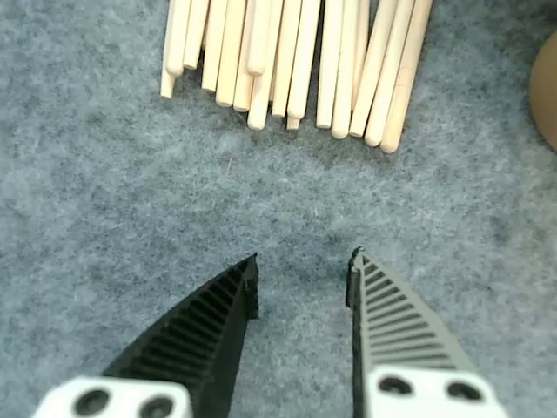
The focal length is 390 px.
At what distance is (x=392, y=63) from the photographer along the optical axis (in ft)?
0.41

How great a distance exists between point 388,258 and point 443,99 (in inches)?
2.16

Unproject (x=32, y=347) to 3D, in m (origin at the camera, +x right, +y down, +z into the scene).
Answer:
(-0.084, 0.047, 0.135)

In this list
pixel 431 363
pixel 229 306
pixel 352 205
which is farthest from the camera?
pixel 352 205

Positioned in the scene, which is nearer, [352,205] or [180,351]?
[180,351]

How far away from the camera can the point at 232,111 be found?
13.3 centimetres

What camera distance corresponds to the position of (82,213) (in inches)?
5.32

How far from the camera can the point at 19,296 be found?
0.445 feet

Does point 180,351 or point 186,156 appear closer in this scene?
point 180,351

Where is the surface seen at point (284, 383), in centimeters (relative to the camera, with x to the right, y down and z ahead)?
(0.2, 5.7, 13.0)

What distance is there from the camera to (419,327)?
0.300ft

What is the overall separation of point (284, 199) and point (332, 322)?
43mm

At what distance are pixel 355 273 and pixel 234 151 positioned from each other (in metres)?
0.06

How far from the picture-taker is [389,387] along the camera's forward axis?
0.250 feet

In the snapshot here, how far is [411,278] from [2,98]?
0.15 m

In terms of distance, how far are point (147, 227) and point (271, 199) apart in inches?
1.71

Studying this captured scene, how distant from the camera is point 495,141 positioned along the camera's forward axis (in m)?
0.13

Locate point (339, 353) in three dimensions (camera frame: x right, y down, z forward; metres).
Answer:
(0.020, 0.047, 0.129)

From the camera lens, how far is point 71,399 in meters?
0.07

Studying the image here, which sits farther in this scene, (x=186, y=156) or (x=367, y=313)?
(x=186, y=156)

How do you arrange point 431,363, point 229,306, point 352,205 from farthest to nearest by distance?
1. point 352,205
2. point 229,306
3. point 431,363

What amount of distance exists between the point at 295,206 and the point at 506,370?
3.35 inches

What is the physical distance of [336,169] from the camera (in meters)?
0.13
